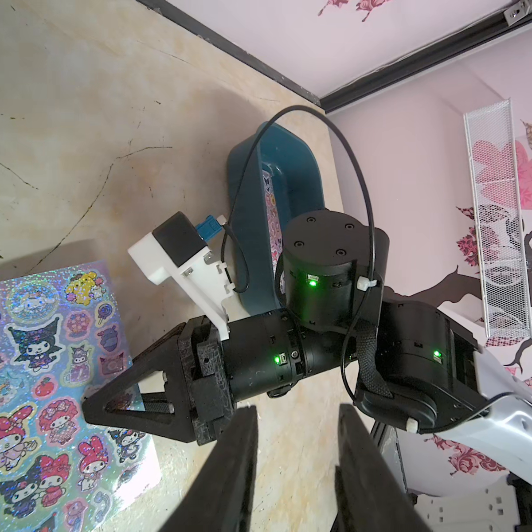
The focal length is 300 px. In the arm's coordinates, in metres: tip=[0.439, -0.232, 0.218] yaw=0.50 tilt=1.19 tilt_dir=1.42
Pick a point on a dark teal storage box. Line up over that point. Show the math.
Dark teal storage box: at (283, 156)
Spot straight below the gripper: (42, 399)
Offset right in the image ~ 0.216 m
Offset up in the image ~ 0.305 m
Image right, in the arm's axes = (cos(yaw), sin(yaw)) = (cos(0.50), sin(0.50)) = (0.878, 0.479)
Image up, in the arm's axes = (-sin(yaw), cos(yaw)) = (-0.479, 0.878)
Move = offset right * image right + offset up * image up = 0.216 * (0.878, 0.479) + 0.305 * (-0.479, 0.878) = (0.044, 0.371) m
New position = tip + move = (0.439, -0.232) + (0.044, 0.371) = (0.483, 0.139) m
Length of the move = sqrt(0.044**2 + 0.371**2) = 0.374 m
Lined up before the move (within 0.02 m)? 0.374 >= 0.02, so no
